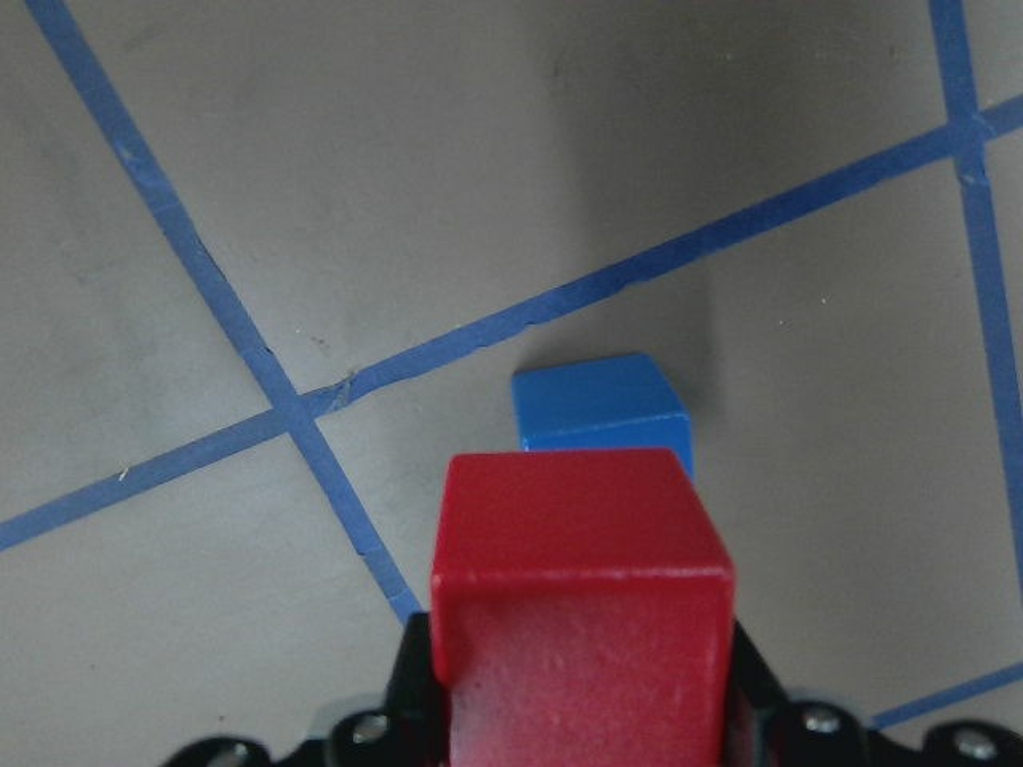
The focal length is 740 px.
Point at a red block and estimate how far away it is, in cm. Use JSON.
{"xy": [584, 582], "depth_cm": 11.8}
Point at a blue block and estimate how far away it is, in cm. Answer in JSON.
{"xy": [601, 403], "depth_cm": 22.2}
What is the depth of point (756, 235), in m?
0.240
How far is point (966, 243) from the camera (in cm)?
24.6
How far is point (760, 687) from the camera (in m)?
0.122
